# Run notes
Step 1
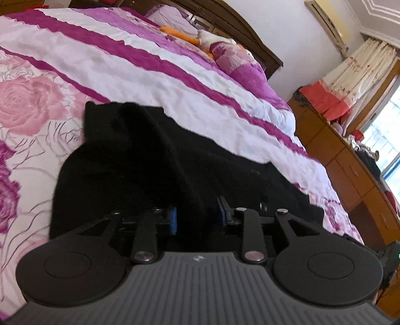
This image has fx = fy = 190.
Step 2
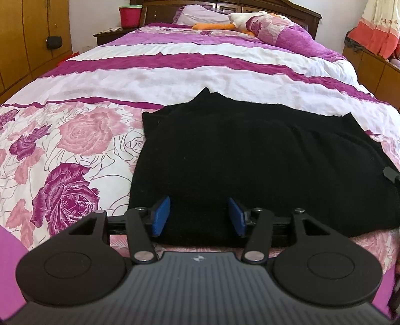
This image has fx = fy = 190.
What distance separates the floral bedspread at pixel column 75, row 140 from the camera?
Approximately 0.22 m
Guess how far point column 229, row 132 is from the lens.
Approximately 0.21 m
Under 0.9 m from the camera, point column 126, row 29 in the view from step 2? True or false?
False
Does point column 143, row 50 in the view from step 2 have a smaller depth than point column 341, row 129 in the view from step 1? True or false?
True
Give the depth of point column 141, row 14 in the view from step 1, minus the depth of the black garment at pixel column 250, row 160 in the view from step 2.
1.17 m
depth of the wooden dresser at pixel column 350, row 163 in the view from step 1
Approximately 1.33 m
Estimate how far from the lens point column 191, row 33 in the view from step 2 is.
Approximately 1.09 m
